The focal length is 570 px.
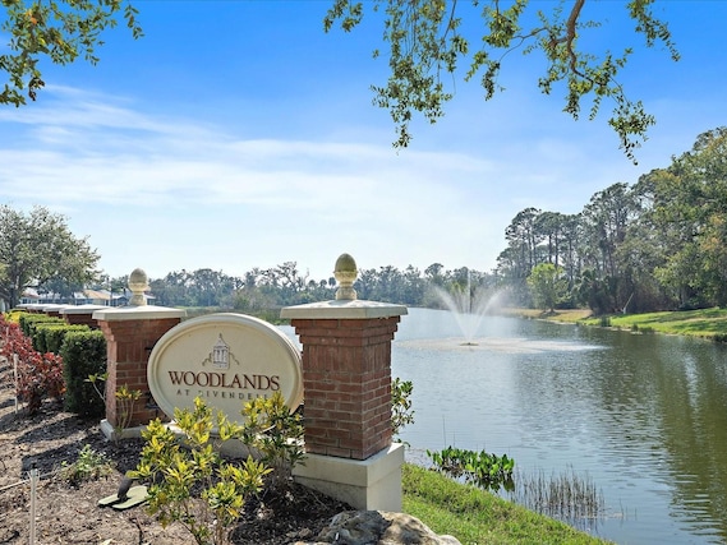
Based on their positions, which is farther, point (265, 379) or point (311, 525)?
point (265, 379)

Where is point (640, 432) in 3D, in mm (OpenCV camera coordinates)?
(5265, 3036, 10906)

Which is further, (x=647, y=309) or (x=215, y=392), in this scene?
(x=647, y=309)

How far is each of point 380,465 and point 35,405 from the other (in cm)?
525

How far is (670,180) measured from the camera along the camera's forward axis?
35038mm

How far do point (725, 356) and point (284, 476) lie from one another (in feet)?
78.6

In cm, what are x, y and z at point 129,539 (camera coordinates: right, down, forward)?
(-143, 163, 348)

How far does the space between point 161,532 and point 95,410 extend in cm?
363

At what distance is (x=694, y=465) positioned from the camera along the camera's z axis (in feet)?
29.0

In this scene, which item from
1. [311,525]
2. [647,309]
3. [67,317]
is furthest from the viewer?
[647,309]

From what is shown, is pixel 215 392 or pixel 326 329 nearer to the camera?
pixel 326 329

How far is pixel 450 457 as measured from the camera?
8419 mm

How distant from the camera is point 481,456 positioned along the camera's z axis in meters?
8.28

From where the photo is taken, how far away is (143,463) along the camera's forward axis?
11.2 feet

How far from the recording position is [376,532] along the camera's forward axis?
3176 mm

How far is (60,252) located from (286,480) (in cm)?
4200

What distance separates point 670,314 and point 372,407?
4786 centimetres

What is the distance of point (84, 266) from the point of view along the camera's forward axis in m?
40.5

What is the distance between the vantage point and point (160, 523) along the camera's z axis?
342 cm

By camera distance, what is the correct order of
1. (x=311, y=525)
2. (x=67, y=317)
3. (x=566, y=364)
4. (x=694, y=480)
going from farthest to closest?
(x=566, y=364) > (x=67, y=317) > (x=694, y=480) > (x=311, y=525)

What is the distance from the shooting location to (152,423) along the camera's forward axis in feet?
12.0

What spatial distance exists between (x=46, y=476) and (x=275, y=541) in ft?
7.71

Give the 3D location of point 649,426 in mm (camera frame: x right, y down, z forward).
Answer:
(5642, 3051, 11324)
